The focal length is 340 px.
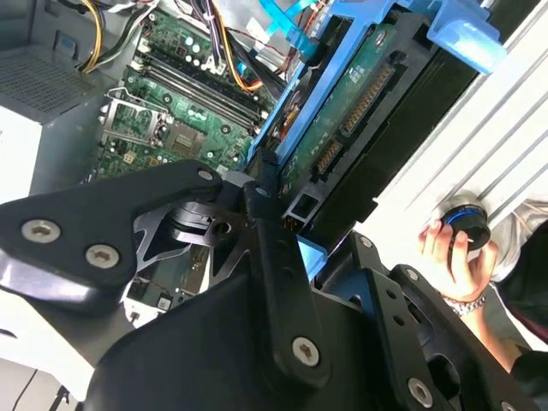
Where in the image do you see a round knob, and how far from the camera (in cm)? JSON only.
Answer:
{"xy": [467, 224], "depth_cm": 44.2}

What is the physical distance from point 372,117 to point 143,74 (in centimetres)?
33.3

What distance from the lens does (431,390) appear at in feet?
0.228

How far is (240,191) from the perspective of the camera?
12.2 centimetres

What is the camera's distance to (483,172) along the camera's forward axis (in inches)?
17.87

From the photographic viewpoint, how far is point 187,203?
102 millimetres

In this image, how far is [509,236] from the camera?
29.15 inches

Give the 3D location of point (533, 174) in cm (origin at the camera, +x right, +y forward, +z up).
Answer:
(35.2, 45.2, 4.0)

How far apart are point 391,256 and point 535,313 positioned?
55.4 cm

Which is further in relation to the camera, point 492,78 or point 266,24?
point 492,78

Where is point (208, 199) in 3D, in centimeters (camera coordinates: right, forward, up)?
(-2.1, 11.0, 0.1)

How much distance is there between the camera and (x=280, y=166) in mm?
146

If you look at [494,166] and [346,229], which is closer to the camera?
[346,229]

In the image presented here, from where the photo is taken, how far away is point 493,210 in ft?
1.586

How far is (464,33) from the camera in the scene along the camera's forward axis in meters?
0.085

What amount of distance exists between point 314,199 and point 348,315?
4.4 centimetres

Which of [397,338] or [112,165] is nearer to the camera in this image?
[397,338]

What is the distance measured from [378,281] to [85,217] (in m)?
0.078
